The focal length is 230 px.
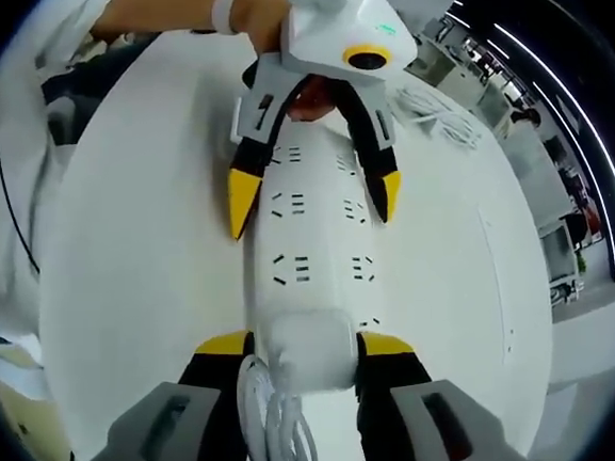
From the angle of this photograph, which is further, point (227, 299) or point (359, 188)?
point (359, 188)

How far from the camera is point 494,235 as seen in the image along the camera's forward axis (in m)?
0.309

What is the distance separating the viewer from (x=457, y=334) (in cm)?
19.9

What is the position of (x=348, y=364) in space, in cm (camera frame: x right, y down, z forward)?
(1.7, 5.4, 7.8)

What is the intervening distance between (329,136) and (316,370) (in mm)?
188

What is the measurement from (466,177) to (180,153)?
1.457 feet

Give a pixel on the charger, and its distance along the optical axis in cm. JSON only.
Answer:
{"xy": [303, 350], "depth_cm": 8.0}

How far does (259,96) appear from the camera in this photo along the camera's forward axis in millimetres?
129

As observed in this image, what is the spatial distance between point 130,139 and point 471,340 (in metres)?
0.452

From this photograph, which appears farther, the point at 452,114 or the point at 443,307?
the point at 452,114

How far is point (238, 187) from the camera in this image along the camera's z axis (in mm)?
142

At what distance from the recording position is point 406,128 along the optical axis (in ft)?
1.038

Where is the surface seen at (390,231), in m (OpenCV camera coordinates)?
(0.084, 0.000, 0.216)

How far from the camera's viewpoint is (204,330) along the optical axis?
131mm

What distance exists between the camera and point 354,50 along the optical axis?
0.316 ft

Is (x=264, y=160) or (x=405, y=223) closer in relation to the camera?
(x=264, y=160)

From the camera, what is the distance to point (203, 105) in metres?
0.203

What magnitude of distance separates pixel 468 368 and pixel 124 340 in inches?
13.97
